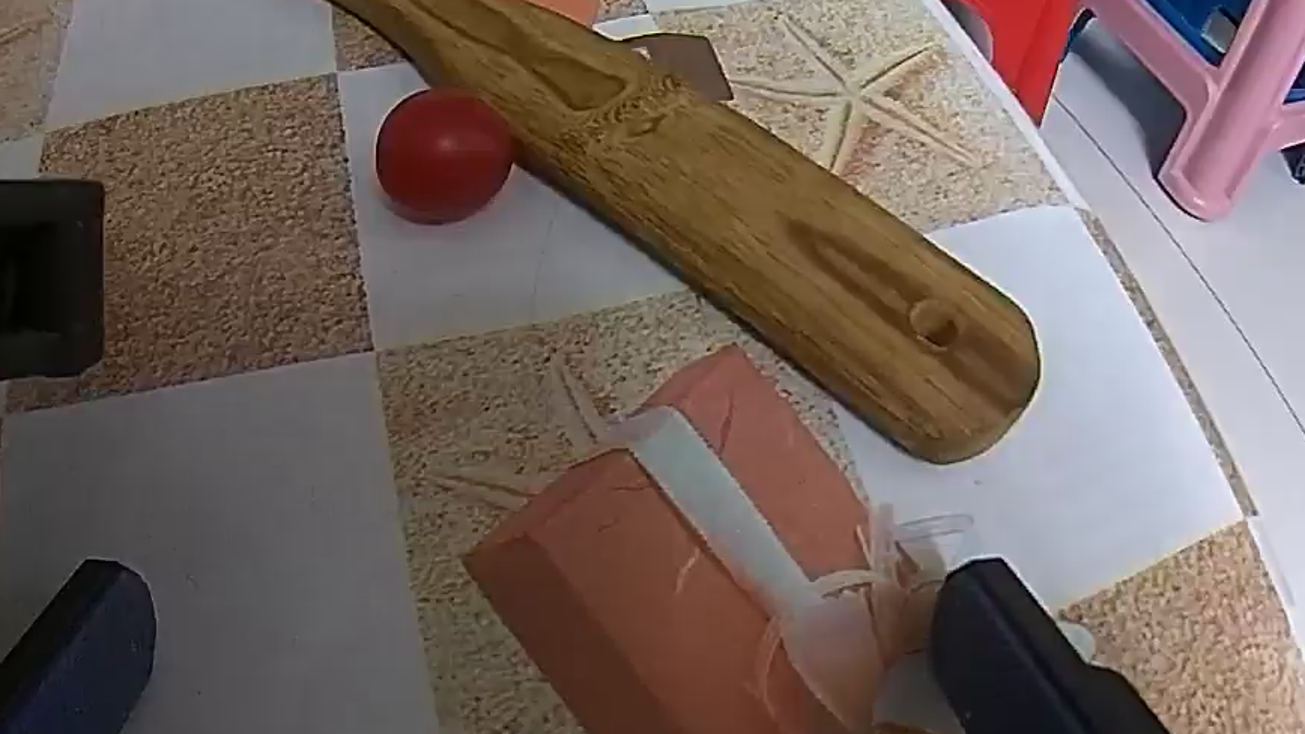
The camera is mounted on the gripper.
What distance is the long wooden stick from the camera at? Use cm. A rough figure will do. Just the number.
12
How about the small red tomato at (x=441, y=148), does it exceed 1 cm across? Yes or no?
yes
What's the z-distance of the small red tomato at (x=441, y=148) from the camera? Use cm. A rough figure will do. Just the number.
14
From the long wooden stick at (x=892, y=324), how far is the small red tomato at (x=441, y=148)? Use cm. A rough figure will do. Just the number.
7
